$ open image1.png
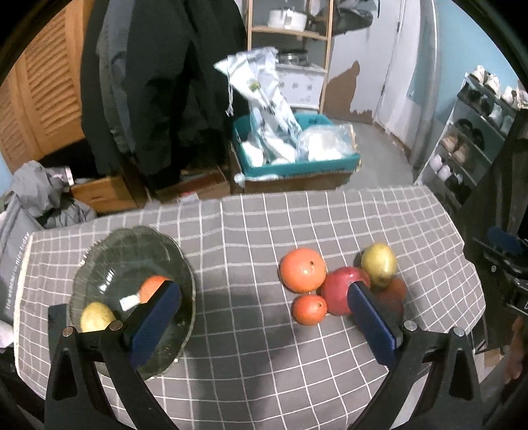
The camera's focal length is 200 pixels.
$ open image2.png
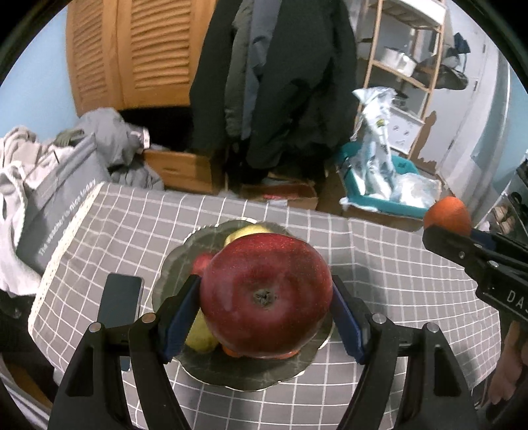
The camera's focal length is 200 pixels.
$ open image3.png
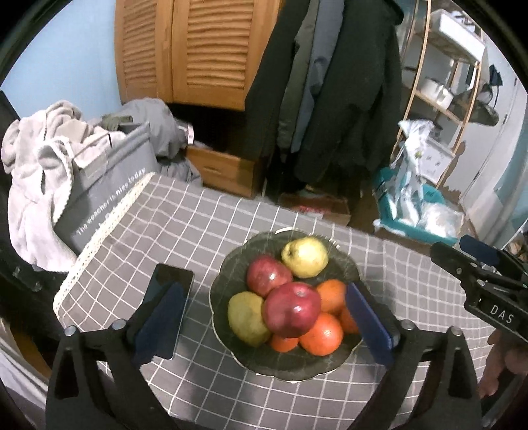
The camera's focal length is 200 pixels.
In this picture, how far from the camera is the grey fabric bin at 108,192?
Approximately 13.7 in.

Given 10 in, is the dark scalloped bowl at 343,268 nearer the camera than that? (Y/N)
N

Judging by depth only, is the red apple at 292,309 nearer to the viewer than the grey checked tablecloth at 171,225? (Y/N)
Y

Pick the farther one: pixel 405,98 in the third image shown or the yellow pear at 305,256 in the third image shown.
The farther one is pixel 405,98 in the third image shown.

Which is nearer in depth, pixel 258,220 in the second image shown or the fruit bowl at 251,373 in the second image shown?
The fruit bowl at 251,373 in the second image shown, it seems.

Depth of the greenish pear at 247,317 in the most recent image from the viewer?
Somewhere near 9.5 in.

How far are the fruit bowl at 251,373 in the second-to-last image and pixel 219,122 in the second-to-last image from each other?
Somewhere around 22.8 in.

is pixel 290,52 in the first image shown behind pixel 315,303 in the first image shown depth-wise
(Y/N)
Y

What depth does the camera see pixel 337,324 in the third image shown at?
Close to 9.5 in.

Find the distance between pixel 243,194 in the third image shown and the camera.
35.5 in from the camera.

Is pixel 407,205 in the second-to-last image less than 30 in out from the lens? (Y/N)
Y

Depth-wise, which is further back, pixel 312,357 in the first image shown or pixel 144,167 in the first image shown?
Pixel 144,167 in the first image shown lies farther out.

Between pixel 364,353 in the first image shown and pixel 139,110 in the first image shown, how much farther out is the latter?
Roughly 5.2 in.

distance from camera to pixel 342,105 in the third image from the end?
57.1 in or so.

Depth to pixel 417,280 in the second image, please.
Around 12.7 in.

